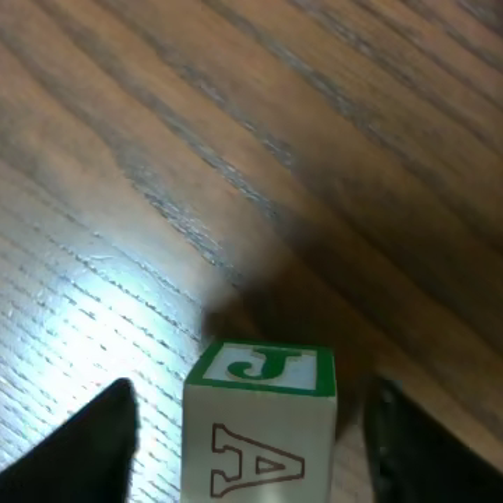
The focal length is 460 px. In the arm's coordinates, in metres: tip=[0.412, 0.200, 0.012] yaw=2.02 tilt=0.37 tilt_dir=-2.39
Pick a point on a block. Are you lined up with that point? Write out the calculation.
Block: pixel (260, 428)
Where the gripper would land: (240, 416)
Error right in the picture ~ 0.005 m
Error up in the picture ~ 0.004 m
Picture right, in the arm's axes = (cos(yaw), sin(yaw)) = (cos(2.02), sin(2.02)) = (-0.434, 0.901)
Picture up, in the arm's axes = (-sin(yaw), cos(yaw)) = (-0.901, -0.434)
Move = error right * picture right + error up * picture up = 0.005 * (-0.434, 0.901) + 0.004 * (-0.901, -0.434) = (-0.006, 0.003) m
New position = tip + move = (0.412, 0.200) + (-0.006, 0.003) = (0.406, 0.203) m
Distance to move = sqrt((-0.006)**2 + 0.003**2) = 0.007 m
Lined up (within 0.02 m)? 0.007 < 0.02, so yes
